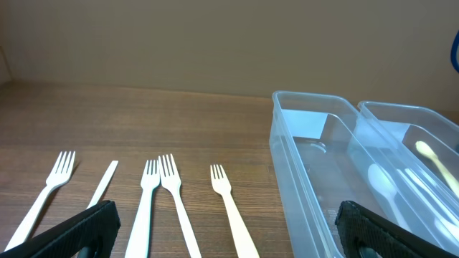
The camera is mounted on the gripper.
between the container at 327,145 and the white spoon at 381,183, the one farther from the fingertips is the container.
The move from the container at 327,145 to the white plastic fork at 61,172 in camera left/right, up/down and forward/back is 43.0 centimeters left, 3.1 centimeters down and 11.1 centimeters back.
